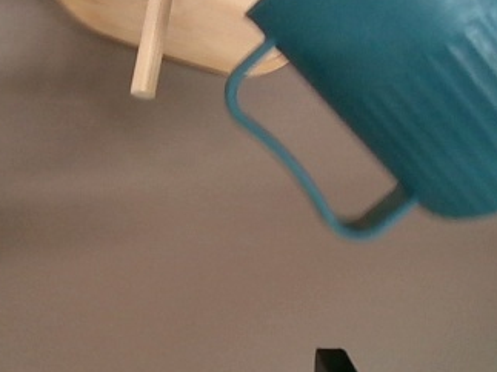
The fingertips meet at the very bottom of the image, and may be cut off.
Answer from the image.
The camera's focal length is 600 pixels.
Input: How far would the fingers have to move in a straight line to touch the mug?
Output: 12.0 cm
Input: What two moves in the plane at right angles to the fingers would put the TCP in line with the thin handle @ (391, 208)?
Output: right by 8.4 cm, then up by 3.3 cm
